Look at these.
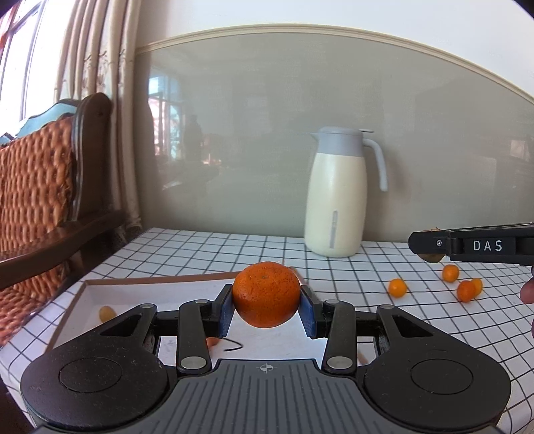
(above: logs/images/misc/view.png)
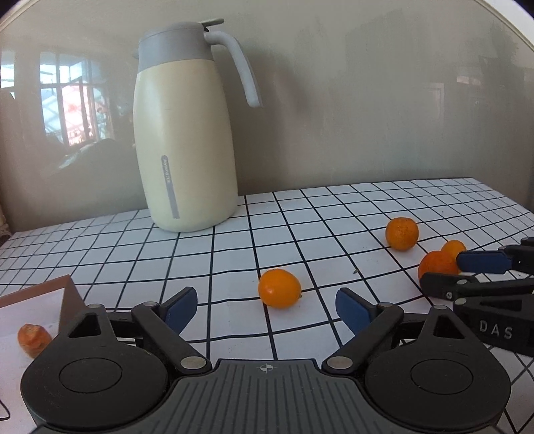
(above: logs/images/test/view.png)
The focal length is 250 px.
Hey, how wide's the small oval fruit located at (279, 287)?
Roughly 3.4 cm.
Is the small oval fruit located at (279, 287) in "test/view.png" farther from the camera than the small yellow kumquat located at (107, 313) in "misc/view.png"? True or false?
False.
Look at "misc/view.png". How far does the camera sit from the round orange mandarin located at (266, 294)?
Roughly 12.7 cm.
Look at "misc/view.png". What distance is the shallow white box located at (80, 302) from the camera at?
Roughly 27.2 cm.
